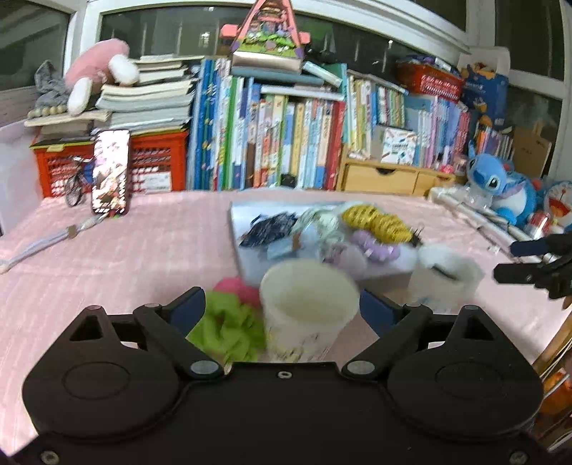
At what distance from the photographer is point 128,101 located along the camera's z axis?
0.41m

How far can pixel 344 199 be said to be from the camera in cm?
62.4

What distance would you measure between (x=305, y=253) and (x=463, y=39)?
1027mm

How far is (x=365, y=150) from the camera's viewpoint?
2.301ft

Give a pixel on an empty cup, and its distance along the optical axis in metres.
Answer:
(307,308), 0.224 metres

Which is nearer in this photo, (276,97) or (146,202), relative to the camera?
(146,202)

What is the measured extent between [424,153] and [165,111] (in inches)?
27.19

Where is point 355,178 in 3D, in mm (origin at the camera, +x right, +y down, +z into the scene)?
(179, -119, 650)

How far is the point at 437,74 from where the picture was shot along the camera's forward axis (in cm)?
61.8

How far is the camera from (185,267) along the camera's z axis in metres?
0.33

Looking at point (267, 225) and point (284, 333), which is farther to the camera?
point (267, 225)

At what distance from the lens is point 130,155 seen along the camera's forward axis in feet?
1.42

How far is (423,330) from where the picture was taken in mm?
80

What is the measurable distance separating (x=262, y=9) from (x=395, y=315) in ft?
2.30

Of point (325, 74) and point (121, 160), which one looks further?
point (325, 74)

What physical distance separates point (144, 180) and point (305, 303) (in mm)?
448

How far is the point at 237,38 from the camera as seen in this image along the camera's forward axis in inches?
19.98

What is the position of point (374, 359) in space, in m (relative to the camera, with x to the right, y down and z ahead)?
(0.024, 0.036, 0.062)
